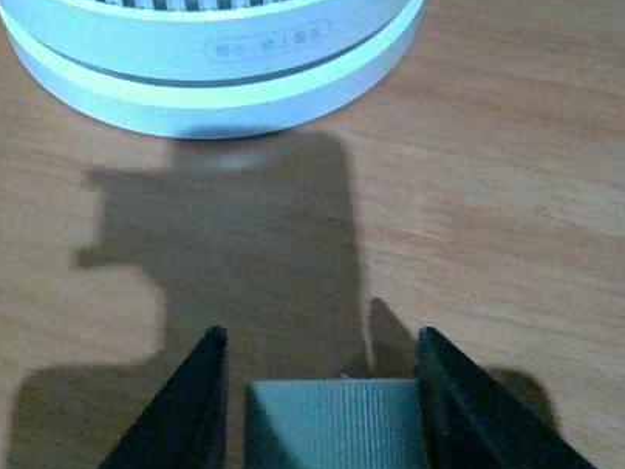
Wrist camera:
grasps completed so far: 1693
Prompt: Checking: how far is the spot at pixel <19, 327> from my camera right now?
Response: Looks like 13.0 cm.

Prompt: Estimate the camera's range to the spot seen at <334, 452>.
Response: Roughly 8.6 cm.

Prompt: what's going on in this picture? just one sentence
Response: a gripper with dark fingers holds a greenish-grey object and casts a shadow toward a round, pale object with a slotted part at the top of the view.

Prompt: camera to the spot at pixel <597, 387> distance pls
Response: Around 13.0 cm.

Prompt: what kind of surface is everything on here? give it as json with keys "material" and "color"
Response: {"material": "wood or wood-look", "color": "brown"}

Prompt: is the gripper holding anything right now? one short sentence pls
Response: yes, it has a greenish-grey, flat-topped object between its dark fingers.

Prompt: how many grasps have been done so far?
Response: 1693 grasps

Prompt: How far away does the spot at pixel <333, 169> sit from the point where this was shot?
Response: Close to 15.4 cm.

